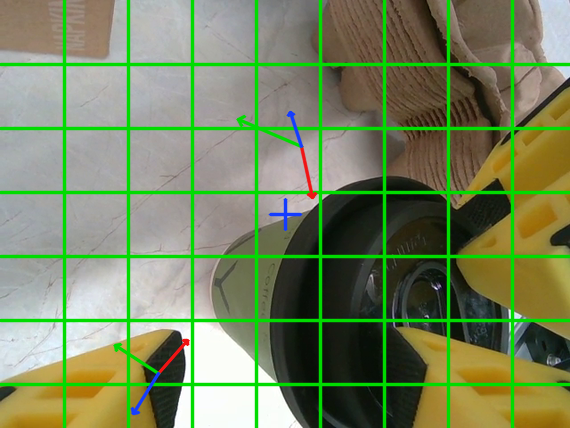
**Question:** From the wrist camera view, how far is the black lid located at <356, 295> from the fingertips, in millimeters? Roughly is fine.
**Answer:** 25 mm

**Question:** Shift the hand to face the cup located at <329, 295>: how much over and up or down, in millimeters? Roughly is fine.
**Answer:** 12 mm right, then 15 mm up

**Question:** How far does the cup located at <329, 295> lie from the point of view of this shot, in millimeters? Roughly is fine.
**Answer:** 90 mm

